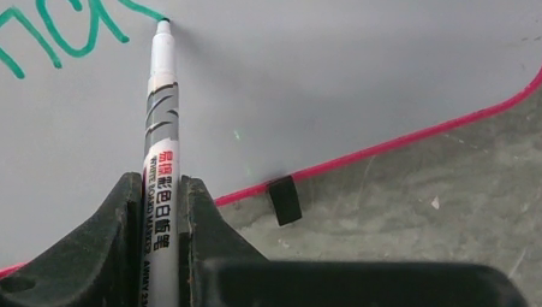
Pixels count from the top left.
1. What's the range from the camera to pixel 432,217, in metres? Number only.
0.298
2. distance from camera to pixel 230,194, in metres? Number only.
0.259
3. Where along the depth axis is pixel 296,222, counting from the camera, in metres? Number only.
0.290
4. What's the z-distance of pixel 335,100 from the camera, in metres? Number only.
0.235
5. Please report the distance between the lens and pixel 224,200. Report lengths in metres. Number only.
0.261
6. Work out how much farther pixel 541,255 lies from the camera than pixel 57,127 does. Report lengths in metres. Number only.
0.103
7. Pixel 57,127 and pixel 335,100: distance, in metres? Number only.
0.120
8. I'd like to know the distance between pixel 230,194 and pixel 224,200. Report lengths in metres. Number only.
0.005
